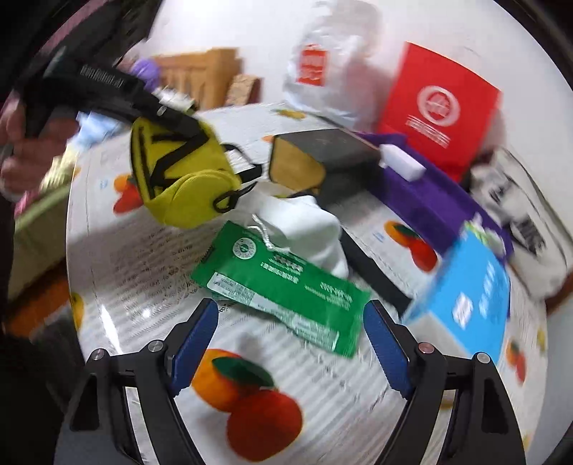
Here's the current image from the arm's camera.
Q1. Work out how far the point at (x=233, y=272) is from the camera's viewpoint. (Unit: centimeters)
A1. Roughly 14.4 centimeters.

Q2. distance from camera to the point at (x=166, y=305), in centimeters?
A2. Approximately 13.7 centimeters.

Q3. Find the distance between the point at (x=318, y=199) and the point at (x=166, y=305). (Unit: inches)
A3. It's about 6.5 inches.

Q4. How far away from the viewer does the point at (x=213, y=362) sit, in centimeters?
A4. Maybe 12.0 centimeters.

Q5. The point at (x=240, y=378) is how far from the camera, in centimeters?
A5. Its depth is about 11.7 centimeters.

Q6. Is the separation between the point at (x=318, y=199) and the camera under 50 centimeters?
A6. yes

